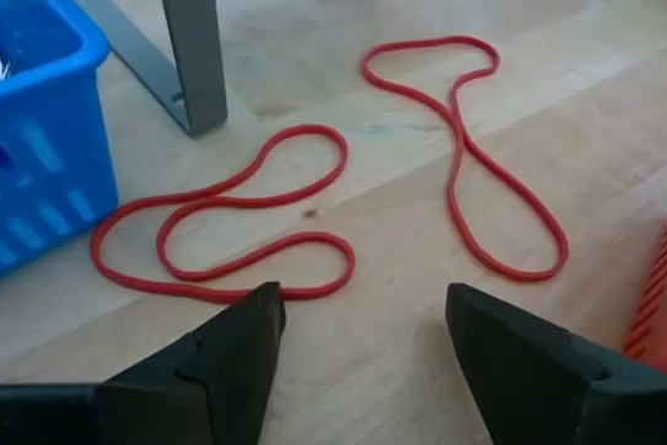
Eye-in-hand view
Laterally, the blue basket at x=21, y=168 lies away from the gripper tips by 8.5 centimeters to the left.
